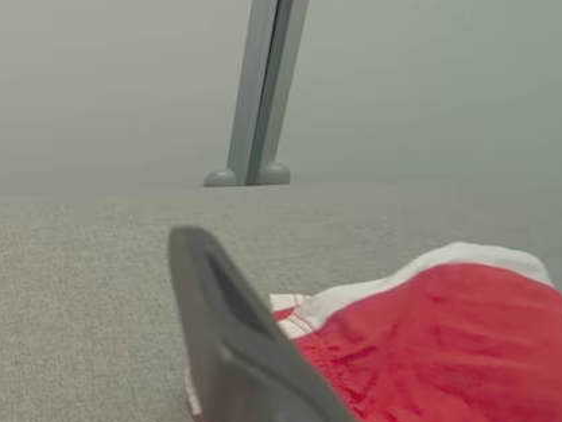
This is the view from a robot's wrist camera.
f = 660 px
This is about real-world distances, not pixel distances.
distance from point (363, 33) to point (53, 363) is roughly sixty-three centimetres
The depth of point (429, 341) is thirty centimetres.
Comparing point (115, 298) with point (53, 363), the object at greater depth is point (115, 298).
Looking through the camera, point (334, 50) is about eighty-three centimetres away.
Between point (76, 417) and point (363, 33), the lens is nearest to point (76, 417).
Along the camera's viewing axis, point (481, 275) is thirty-one centimetres out.
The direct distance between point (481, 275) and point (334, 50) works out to fifty-six centimetres.
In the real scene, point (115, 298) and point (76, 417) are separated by nine centimetres, point to point.
